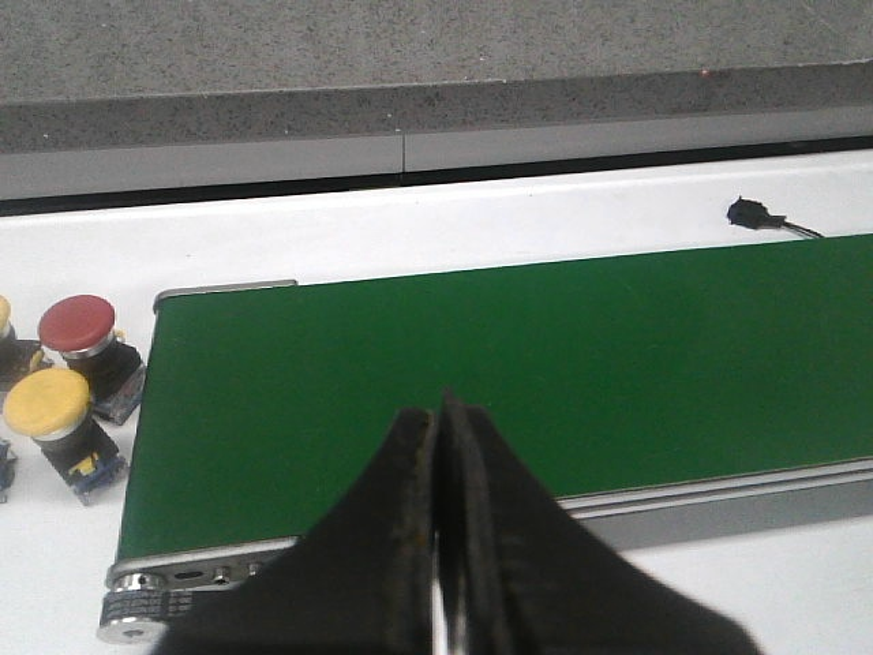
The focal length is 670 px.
The width across the red button at (81, 335) works out to 3.7 cm.
Of the yellow button at (53, 416) and the white tabletop at (411, 232), nearest the camera position is the yellow button.
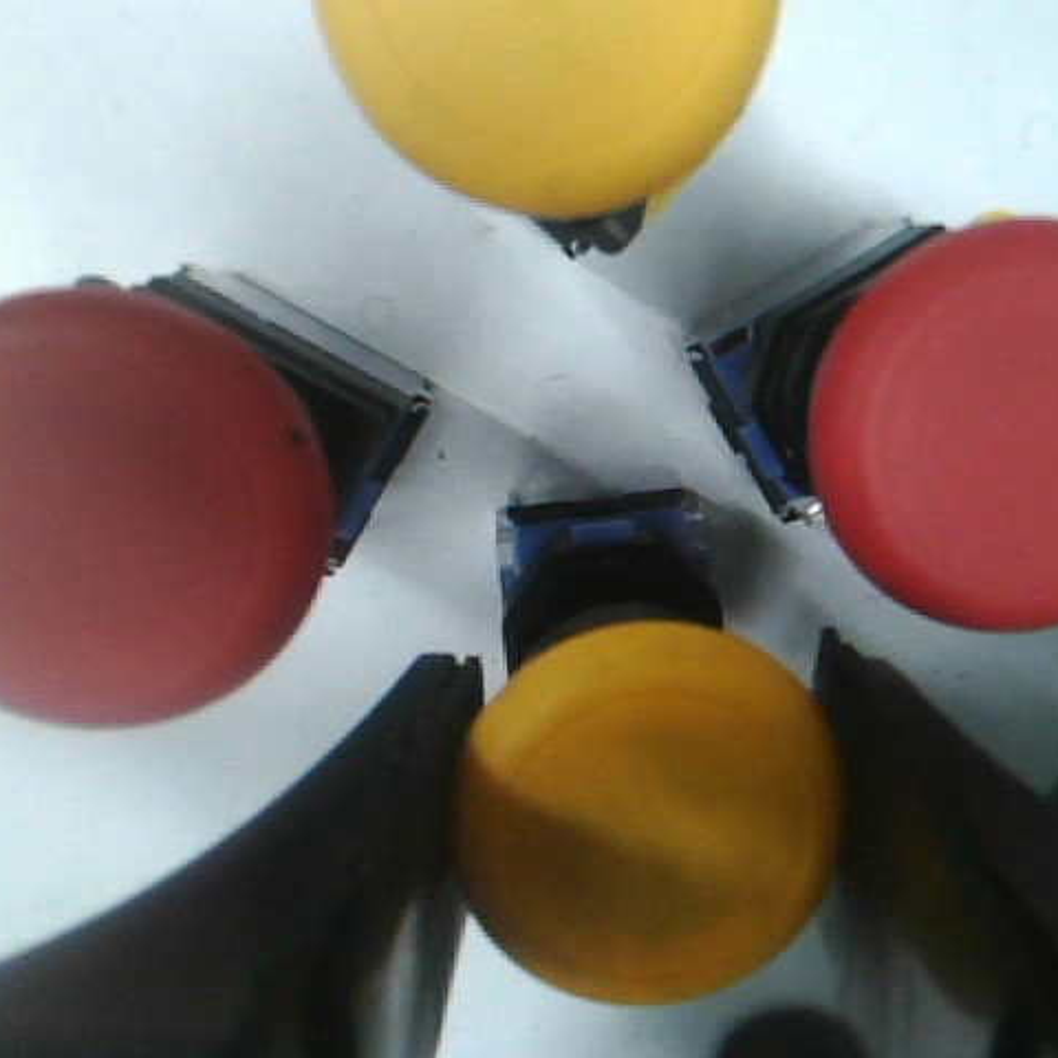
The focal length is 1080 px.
The width across the yellow button at (651, 810) works out to 3.7 cm.
